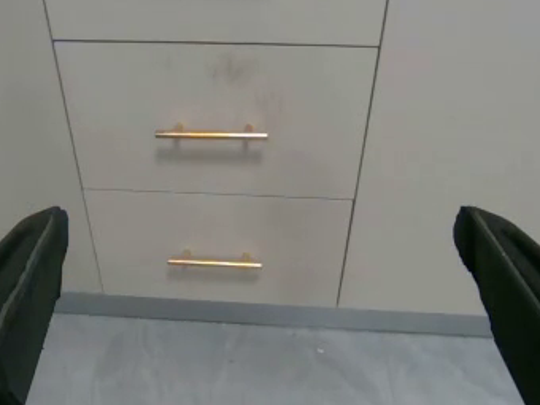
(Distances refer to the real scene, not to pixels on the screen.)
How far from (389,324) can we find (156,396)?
0.441 meters

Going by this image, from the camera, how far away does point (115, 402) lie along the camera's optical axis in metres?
0.830

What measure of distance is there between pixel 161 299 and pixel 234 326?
0.477 feet

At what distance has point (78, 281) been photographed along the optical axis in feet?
2.898

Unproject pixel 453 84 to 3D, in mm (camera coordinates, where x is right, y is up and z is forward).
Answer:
(225, 144, 673)

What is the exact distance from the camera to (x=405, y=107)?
68.9 cm

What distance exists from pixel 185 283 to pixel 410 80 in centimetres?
48.2

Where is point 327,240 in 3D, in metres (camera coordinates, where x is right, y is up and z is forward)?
(0.088, -0.062, 0.818)

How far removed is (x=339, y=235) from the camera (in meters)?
0.812

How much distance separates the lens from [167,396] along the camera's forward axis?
2.757 ft

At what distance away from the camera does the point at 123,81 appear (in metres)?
0.671

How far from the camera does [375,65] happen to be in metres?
0.659

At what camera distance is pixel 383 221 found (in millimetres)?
796

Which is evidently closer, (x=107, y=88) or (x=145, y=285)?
(x=107, y=88)

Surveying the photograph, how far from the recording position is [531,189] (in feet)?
2.510

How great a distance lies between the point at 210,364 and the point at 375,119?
0.500 meters

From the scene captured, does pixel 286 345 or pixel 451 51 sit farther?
pixel 286 345

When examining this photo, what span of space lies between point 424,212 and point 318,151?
191mm

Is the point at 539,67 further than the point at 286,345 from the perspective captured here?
No

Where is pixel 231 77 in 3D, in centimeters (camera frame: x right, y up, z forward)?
(-5.1, 15.8, 66.6)

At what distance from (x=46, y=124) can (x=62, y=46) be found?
0.392ft
